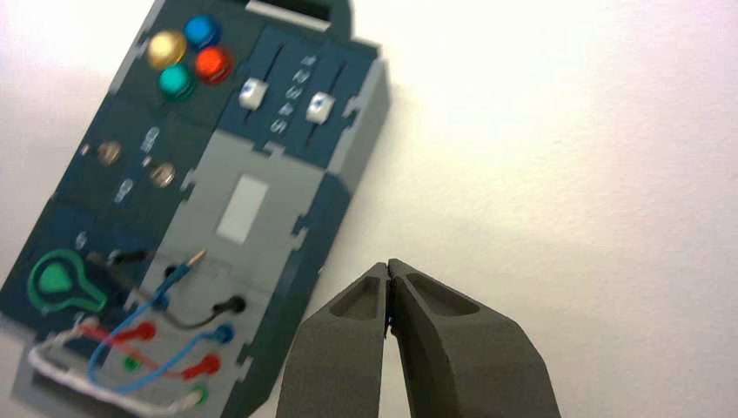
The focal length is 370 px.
Query: farther from camera: the spot at pixel (540, 24) or the box at (218, 200)?
Result: The spot at pixel (540, 24).
Query: Tell me how far into the scene the spot at pixel (256, 43) sits, measured from the camera. Roughly is fine.
Result: 12 inches.
Query: From the camera, how far is the spot at pixel (723, 290)? Roughly is fine.
Result: 12 inches.
Query: the depth at the spot at pixel (574, 320)? Roughly is fine.
Result: 12 inches.
Query: the camera and the spot at pixel (640, 338) more than 5 inches apart?
Result: Yes.
Query: How much extra distance from the camera does the spot at pixel (701, 102) have compared with the spot at pixel (89, 287)? Roughly is fine.
Result: 2 inches.
